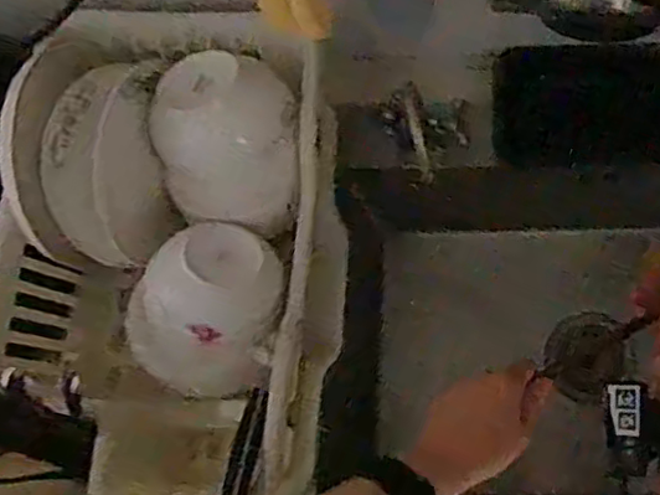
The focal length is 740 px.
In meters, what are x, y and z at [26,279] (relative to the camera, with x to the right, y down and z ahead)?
(-0.245, 0.026, 0.701)

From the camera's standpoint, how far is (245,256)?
650mm

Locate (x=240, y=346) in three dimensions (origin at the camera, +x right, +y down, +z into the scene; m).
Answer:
(-0.068, 0.082, 0.649)

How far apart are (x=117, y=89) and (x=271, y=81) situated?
11.8cm

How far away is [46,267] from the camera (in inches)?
27.91

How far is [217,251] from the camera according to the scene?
64.3 centimetres

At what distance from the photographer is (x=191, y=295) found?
2.092ft

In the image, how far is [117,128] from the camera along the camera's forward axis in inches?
25.46

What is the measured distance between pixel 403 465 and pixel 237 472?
0.13 metres

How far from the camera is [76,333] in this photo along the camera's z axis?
0.76 meters

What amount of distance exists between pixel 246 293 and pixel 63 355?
205mm

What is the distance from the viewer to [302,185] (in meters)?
0.65

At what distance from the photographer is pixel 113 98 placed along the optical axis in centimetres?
63.9

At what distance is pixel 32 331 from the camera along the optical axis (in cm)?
72.5

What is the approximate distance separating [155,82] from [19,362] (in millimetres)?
270

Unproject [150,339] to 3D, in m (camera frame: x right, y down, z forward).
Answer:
(-0.134, 0.072, 0.638)

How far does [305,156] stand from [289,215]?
0.175ft
